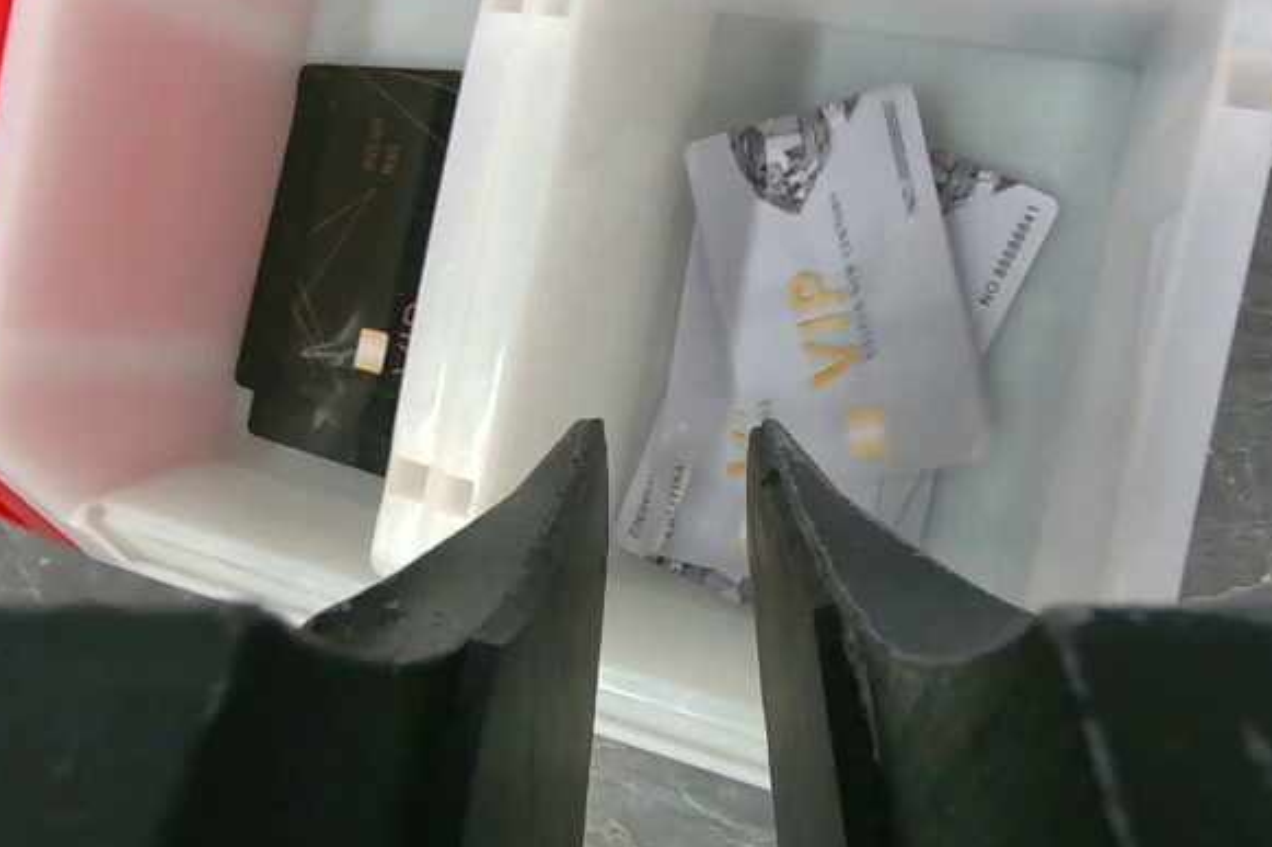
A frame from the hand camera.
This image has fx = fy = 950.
[request] With 12 o'clock as straight ahead, which is closer to the direction of the thin pale grey credit card located at <837, 294> for a viewer at the camera looking where it looks: 3 o'clock or 9 o'clock? Return JSON.
[reply] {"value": "3 o'clock"}
[request] Was the camera aimed too far left to have the thin pale grey credit card located at <837, 294> centred? Return JSON.
[reply] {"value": "yes"}
